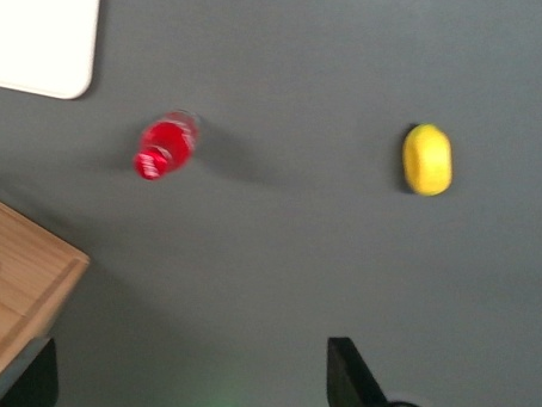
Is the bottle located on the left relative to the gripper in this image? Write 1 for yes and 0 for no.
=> 1
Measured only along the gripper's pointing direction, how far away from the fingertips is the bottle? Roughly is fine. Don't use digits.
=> twelve inches
